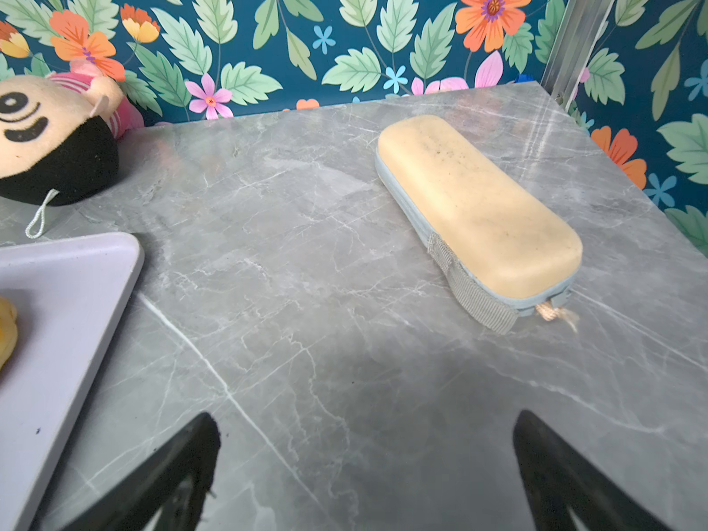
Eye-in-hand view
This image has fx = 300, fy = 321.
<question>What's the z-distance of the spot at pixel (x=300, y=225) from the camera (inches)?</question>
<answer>10.1 inches</answer>
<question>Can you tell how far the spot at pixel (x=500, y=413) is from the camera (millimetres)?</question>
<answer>158 millimetres</answer>
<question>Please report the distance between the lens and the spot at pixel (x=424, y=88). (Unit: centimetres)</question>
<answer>37.6 centimetres</answer>
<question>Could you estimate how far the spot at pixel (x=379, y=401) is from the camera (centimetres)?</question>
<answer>16.7 centimetres</answer>
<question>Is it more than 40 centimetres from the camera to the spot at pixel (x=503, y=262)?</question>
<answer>No</answer>
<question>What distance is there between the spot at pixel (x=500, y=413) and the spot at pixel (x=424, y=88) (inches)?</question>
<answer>14.2 inches</answer>
